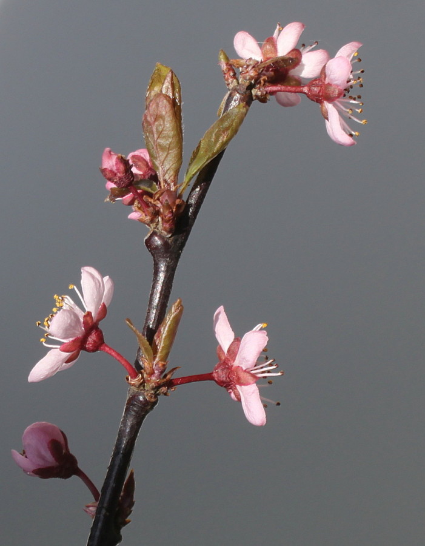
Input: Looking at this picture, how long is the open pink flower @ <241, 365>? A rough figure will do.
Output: 2 centimeters
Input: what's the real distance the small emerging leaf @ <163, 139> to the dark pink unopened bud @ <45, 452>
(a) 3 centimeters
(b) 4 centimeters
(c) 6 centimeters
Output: (c) 6 centimeters
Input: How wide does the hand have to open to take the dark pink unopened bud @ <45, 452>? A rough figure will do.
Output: 1 centimeter
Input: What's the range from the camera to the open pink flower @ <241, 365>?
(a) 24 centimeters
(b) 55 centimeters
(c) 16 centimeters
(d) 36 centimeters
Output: (c) 16 centimeters
